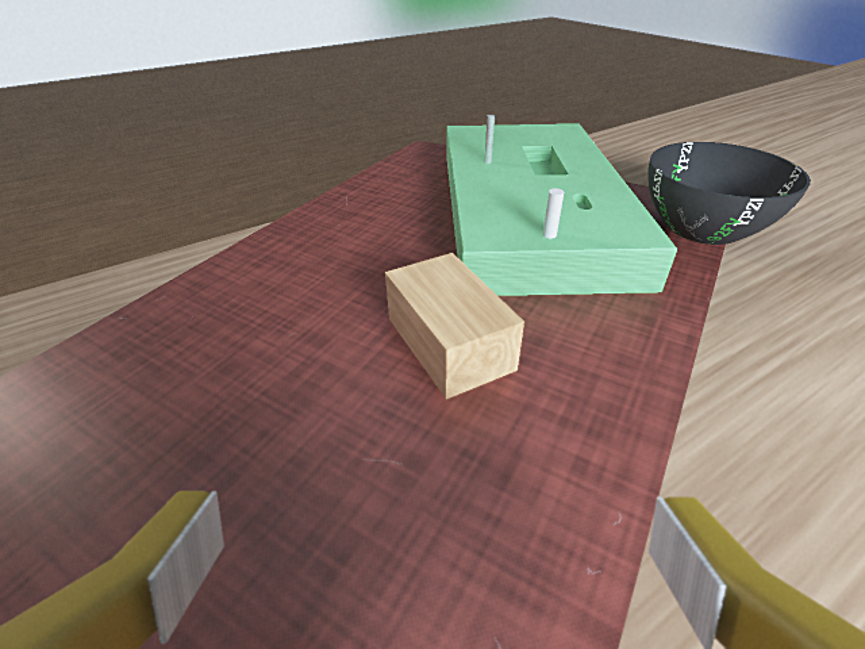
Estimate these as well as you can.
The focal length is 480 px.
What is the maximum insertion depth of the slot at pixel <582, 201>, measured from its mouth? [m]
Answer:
About 0.005 m.
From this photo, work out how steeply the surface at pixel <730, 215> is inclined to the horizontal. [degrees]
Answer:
About 73 deg.
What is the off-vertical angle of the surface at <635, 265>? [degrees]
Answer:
About 0 deg.
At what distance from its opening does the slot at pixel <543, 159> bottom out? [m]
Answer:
About 0.012 m.
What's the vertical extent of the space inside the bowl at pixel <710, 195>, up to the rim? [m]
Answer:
About 0.039 m.
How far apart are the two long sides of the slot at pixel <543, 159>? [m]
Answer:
About 0.023 m.
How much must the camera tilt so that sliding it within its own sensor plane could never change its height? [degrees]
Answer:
About 50 deg.
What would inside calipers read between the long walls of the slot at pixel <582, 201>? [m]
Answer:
About 0.009 m.
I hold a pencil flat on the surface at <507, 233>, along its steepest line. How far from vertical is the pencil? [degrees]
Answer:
About 90 deg.
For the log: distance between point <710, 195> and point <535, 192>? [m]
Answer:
About 0.099 m.
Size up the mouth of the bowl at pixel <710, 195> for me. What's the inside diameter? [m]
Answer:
About 0.087 m.
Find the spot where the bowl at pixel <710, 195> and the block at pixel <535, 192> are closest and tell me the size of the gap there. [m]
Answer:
About 0.013 m.
